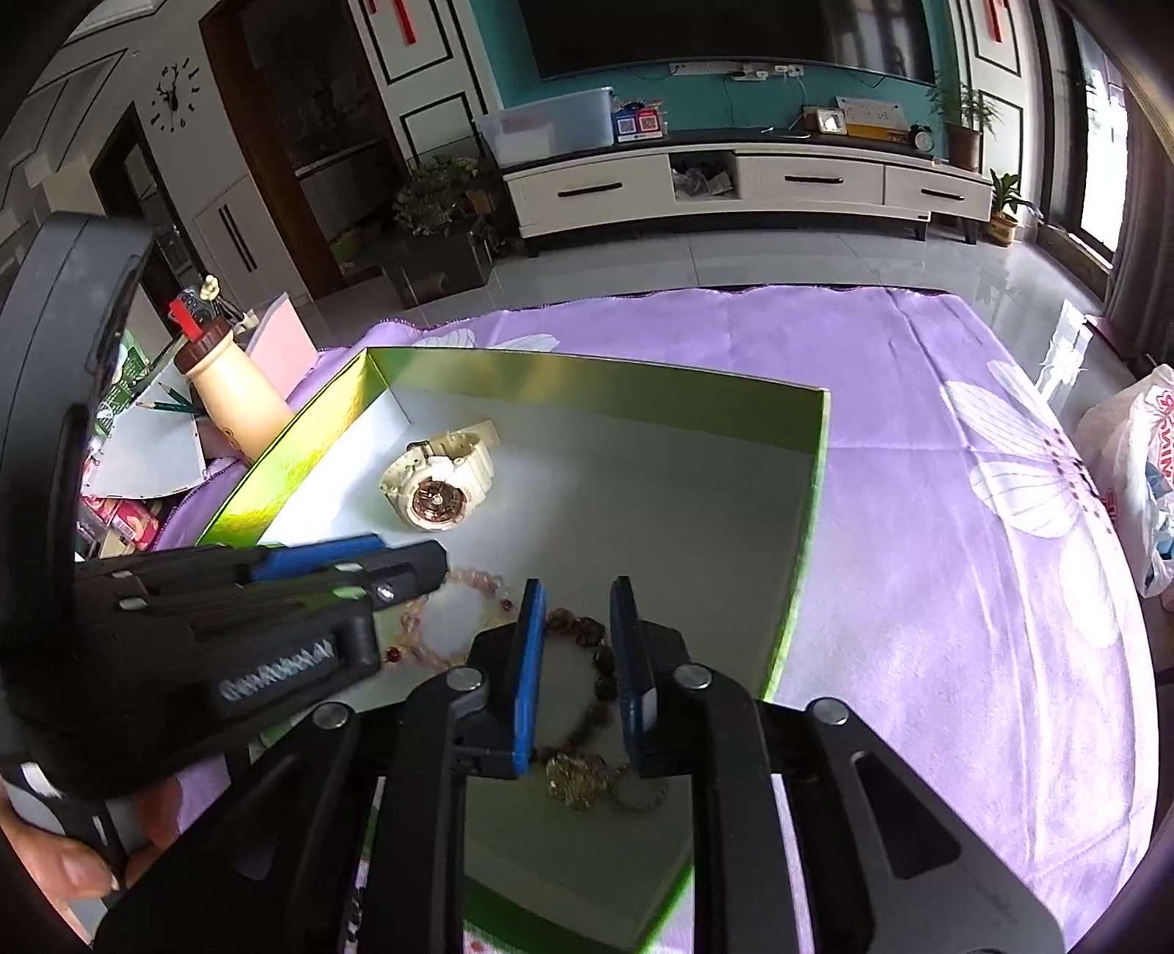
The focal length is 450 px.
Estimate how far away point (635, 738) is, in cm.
7.0
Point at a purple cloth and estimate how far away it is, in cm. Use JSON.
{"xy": [927, 505], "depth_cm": 18.6}
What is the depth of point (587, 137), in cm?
128.1
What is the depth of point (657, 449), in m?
0.220
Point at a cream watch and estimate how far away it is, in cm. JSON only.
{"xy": [438, 481], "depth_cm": 22.8}
